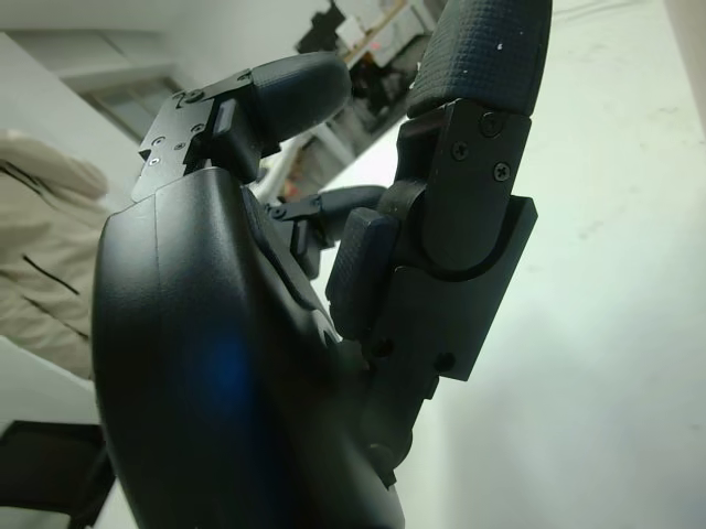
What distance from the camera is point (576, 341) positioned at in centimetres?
14.3

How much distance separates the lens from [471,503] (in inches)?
5.21

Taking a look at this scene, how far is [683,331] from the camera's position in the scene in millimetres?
117

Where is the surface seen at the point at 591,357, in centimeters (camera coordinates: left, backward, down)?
(-10.2, -13.5, 4.2)

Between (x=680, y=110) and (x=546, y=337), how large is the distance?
15.4 cm

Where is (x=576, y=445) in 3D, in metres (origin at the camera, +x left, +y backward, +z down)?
(-0.085, -0.119, 0.070)

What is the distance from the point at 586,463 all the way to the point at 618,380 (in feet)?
0.109

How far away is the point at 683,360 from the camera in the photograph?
0.112 metres

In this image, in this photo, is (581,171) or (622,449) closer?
(622,449)

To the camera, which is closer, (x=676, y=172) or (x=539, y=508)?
(x=539, y=508)

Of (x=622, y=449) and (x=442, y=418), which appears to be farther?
(x=442, y=418)

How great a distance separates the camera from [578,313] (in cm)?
15.0

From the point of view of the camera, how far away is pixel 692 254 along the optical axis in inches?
5.14

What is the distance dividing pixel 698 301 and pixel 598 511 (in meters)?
0.085

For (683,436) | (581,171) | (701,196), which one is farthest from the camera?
(581,171)

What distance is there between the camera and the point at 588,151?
0.210m

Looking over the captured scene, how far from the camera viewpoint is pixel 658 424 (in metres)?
0.106

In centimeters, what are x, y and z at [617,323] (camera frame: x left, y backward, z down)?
(-11.4, -13.6, 2.8)

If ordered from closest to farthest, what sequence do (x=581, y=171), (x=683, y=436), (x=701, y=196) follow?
(x=683, y=436) < (x=701, y=196) < (x=581, y=171)

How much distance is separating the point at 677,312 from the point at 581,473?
71 millimetres

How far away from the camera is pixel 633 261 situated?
0.147 metres
